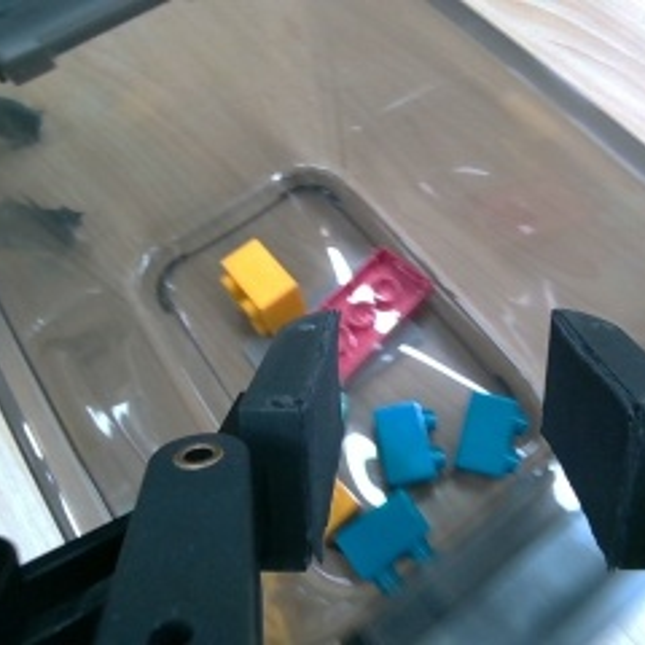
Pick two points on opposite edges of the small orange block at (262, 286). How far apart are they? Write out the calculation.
True size: about 2.5 cm
Opposite edges: (237, 305), (283, 271)
Apparent size = sqrt((283 - 237)^2 + (305 - 271)^2) = 57 px
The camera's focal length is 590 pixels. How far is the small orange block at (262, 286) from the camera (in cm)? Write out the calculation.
Distance from the camera = focal length * true size / apparent size = 590 * 2.5 / 57 = 25.9 cm
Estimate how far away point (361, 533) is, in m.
0.216
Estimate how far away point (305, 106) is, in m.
0.296
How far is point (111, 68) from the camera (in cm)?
23.5
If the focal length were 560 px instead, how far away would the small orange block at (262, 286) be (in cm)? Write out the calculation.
Distance from the camera = focal length * true size / apparent size = 560 * 2.5 / 57 = 24.6 cm
